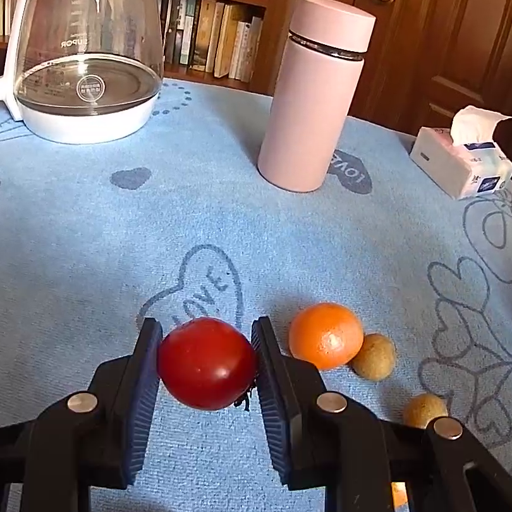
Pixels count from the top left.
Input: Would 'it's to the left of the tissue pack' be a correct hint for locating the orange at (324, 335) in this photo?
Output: Yes
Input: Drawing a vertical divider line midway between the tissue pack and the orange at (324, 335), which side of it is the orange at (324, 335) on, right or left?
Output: Left
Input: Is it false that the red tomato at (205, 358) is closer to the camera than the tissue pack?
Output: No
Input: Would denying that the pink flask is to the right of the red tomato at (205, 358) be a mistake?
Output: Yes
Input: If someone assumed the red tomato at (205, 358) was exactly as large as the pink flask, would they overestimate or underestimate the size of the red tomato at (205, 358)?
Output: Overestimate
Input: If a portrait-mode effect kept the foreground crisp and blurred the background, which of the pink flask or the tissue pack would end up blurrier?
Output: The tissue pack
